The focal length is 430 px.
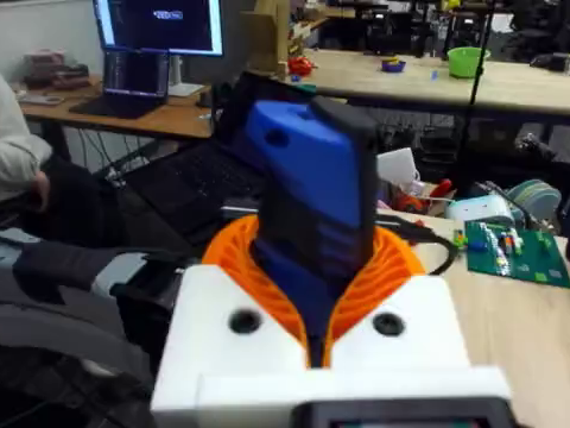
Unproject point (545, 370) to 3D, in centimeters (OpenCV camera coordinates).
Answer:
(33.9, 20.3, 55.3)

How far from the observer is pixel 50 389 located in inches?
62.08

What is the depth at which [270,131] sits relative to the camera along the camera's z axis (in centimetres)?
14.7

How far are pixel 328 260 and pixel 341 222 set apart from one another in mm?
17

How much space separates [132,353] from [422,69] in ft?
7.694

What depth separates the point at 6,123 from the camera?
136.1cm

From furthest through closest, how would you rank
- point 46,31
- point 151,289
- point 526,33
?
1. point 526,33
2. point 46,31
3. point 151,289

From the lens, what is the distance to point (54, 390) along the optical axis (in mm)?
1572

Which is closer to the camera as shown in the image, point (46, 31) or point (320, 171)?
point (320, 171)

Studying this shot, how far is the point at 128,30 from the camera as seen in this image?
73.80 inches

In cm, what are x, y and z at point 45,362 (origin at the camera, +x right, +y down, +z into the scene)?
(-90.3, 55.9, 168.5)

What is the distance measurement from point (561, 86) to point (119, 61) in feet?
6.849

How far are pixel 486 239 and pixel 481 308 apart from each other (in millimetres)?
194

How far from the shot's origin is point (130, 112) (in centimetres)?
178.2

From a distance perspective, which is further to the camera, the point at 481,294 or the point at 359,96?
the point at 359,96

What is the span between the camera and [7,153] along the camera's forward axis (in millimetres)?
1325

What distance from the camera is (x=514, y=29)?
4.988 meters

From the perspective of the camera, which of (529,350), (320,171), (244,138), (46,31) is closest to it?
(320,171)

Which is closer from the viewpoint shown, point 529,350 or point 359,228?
point 359,228

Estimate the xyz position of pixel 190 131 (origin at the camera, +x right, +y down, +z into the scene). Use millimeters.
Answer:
(-345, -304, 1605)

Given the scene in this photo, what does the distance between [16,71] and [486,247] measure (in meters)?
2.389

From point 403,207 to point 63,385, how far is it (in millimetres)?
1361

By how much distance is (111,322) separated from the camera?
405 mm
